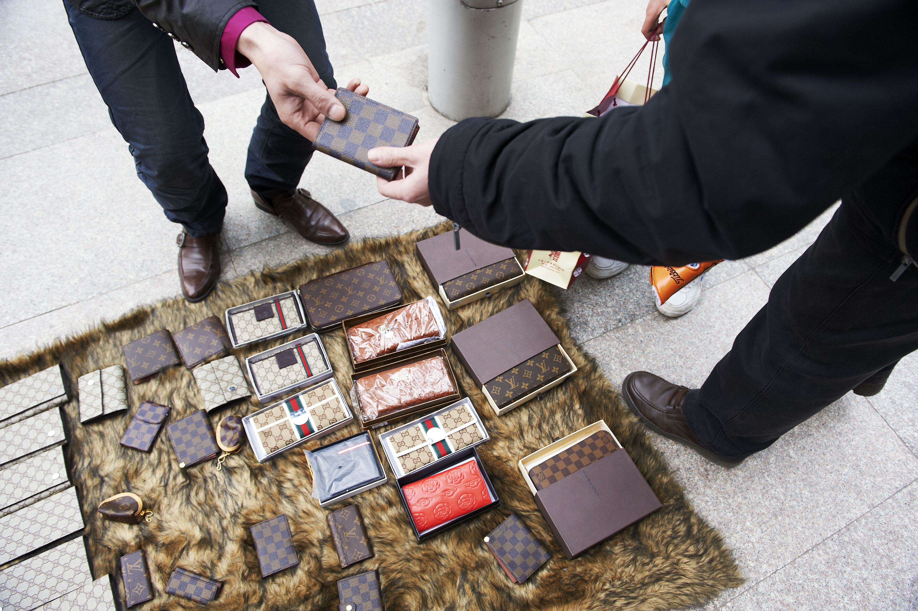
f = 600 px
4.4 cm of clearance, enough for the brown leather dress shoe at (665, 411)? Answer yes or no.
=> no
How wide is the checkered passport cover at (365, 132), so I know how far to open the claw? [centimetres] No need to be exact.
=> about 11 cm
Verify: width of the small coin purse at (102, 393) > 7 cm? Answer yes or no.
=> yes
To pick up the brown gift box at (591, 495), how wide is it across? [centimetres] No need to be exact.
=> about 20 cm
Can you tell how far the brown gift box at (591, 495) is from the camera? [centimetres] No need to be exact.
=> about 93 cm
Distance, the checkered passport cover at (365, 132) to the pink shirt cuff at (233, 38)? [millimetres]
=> about 222 mm
